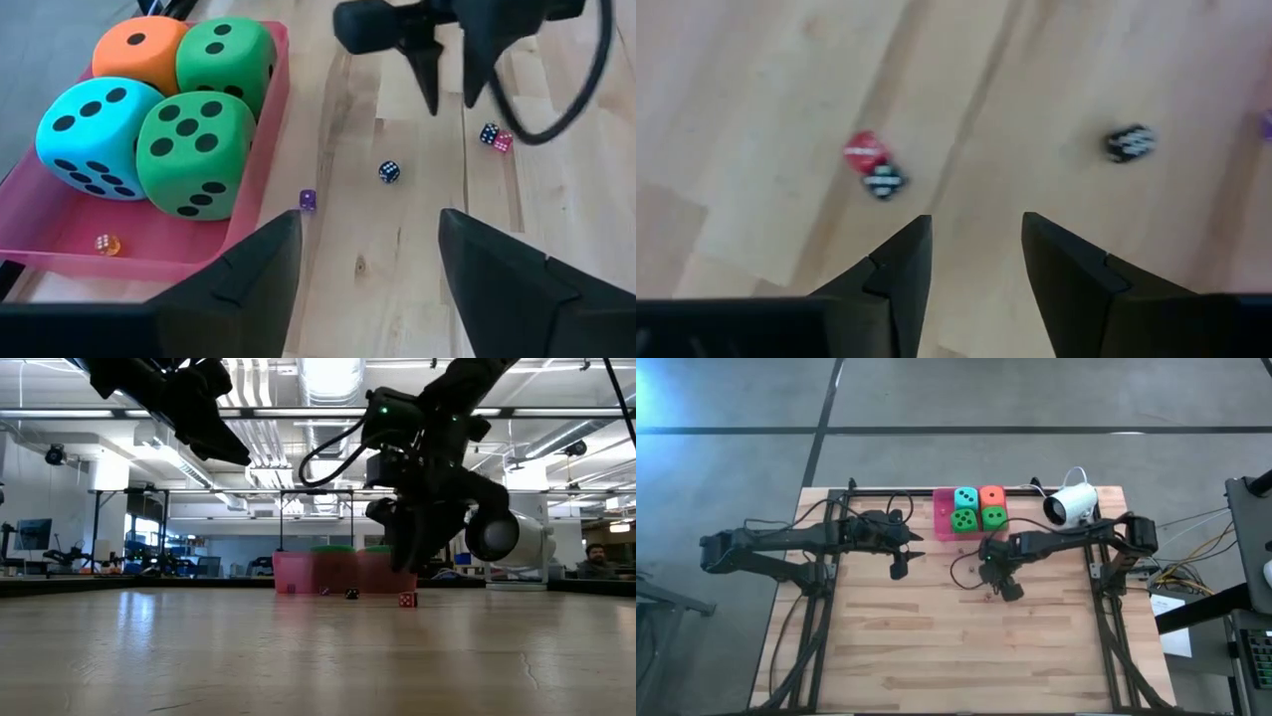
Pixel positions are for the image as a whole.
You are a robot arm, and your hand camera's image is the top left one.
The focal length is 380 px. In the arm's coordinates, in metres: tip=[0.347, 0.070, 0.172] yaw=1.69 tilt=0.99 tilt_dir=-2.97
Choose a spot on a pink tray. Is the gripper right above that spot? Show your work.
Pink tray: at (32, 236)
Spot straight below the gripper: (375, 347)
Gap right in the image ~ -0.277 m
Gap up in the image ~ 0.083 m
Image right, in the arm's axes = (cos(yaw), sin(yaw)) = (cos(1.69), sin(1.69)) = (-0.119, 0.993)
Image up, in the arm's axes = (-sin(yaw), cos(yaw)) = (-0.993, -0.119)
Move = gap right * image right + gap up * image up = -0.277 * (-0.119, 0.993) + 0.083 * (-0.993, -0.119) = (-0.049, -0.285) m
New position = tip + move = (0.347, 0.070) + (-0.049, -0.285) = (0.298, -0.215) m
Length of the move = sqrt((-0.049)**2 + (-0.285)**2) = 0.289 m
Lined up (within 0.02 m)? 0.289 >= 0.02, so no
